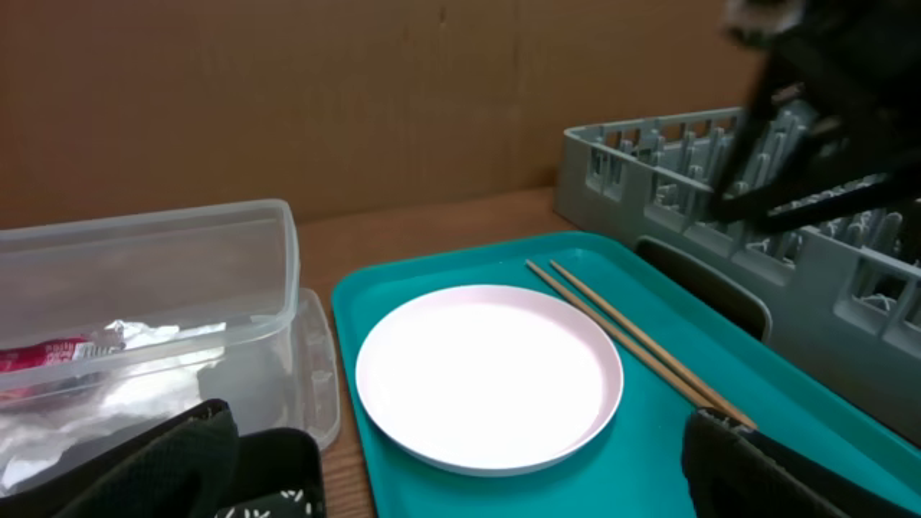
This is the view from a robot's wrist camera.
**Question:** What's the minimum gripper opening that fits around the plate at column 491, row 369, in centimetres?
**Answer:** 18.1 centimetres wide.

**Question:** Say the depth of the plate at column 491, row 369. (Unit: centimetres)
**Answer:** The depth is 35.0 centimetres.

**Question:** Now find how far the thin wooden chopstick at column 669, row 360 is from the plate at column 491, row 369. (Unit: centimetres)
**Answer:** My estimate is 13.6 centimetres.

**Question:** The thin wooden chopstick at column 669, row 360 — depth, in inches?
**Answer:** Somewhere near 13.9 inches.

